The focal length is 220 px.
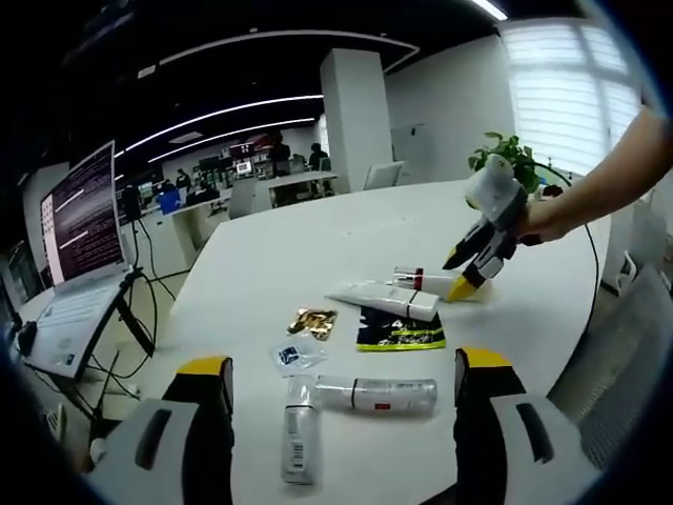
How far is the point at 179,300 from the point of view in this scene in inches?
16.31

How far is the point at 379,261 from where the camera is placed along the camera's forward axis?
18.88 inches

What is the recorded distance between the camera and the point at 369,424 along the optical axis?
17.4 centimetres

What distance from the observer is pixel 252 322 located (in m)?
0.341

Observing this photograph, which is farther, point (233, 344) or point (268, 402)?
point (233, 344)

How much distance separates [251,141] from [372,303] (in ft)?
18.891

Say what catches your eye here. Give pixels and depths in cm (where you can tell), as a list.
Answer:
- laptop [79, 226]
- white bottle [431, 282]: 32.6 cm
- clear sachet [297, 356]
- grey tube [298, 442]
- plant [511, 145]: 79.2 cm
- clear bottle [373, 395]

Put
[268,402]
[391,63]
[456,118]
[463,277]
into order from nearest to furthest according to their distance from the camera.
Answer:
[268,402] < [463,277] < [456,118] < [391,63]

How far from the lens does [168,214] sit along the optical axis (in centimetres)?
200.9

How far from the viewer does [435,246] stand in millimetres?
508

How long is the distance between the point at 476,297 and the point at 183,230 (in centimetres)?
291.2

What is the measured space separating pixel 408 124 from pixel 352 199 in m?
2.974

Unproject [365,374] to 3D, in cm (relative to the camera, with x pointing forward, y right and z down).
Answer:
(23.5, 2.8, 14.5)

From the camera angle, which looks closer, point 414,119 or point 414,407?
point 414,407

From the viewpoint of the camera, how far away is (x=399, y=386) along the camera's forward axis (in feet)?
0.600

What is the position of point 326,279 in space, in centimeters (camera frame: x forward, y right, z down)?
(44.0, -3.0, 5.4)

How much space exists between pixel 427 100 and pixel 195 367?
12.085 ft

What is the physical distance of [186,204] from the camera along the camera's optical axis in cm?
216.7
